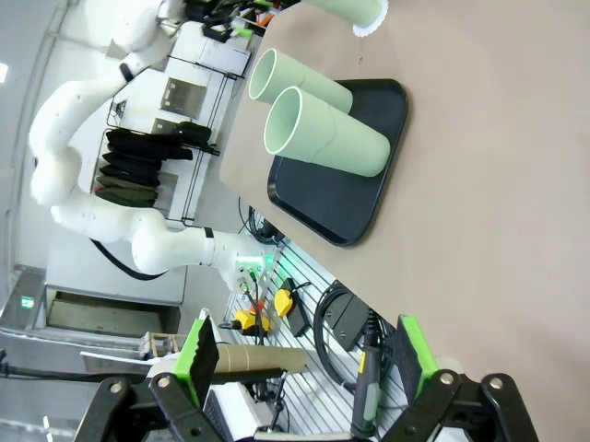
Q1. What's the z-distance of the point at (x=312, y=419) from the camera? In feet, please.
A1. 2.1 ft

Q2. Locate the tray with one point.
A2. (x=354, y=207)

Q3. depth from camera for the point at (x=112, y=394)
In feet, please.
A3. 0.3 ft

